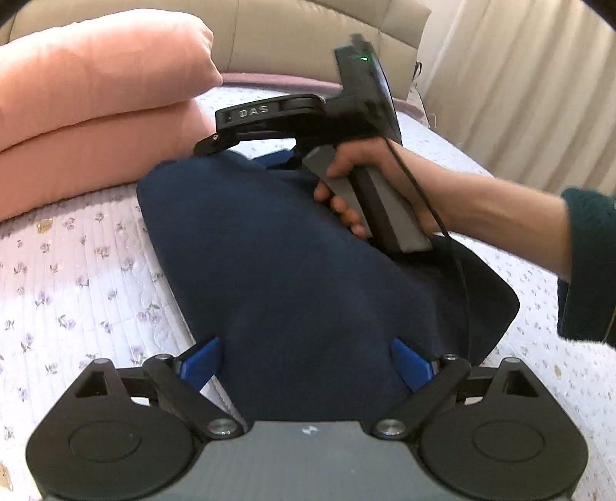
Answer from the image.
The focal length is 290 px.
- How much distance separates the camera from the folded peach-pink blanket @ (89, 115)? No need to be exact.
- Estimated at 19 cm.
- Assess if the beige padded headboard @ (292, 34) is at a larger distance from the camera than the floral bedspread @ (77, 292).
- Yes.
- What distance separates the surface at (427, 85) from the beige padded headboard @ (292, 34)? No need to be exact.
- It's about 132 cm.
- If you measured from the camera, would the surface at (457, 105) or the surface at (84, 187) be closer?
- The surface at (84, 187) is in front.
